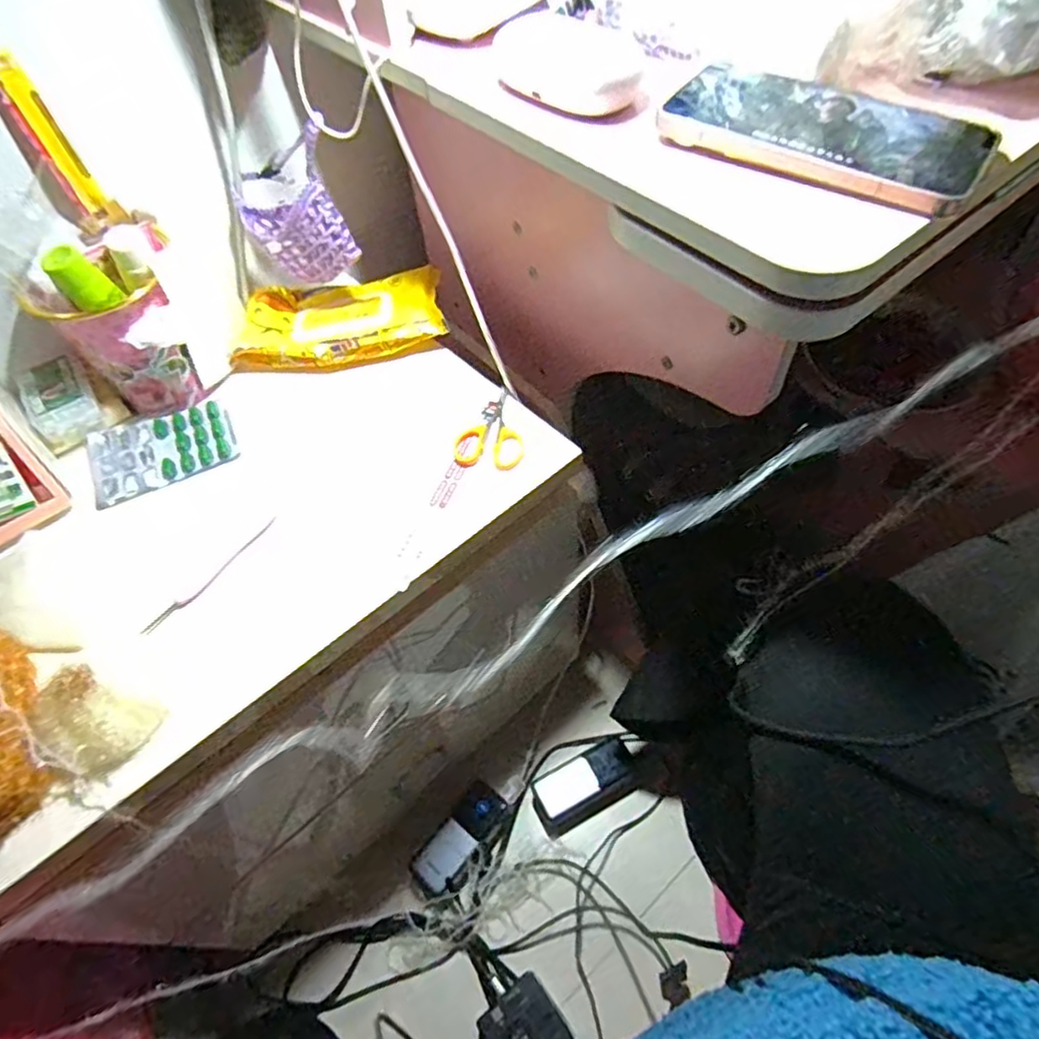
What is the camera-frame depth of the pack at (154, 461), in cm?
55.2
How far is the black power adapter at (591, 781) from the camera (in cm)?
79.8
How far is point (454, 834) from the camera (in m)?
0.752
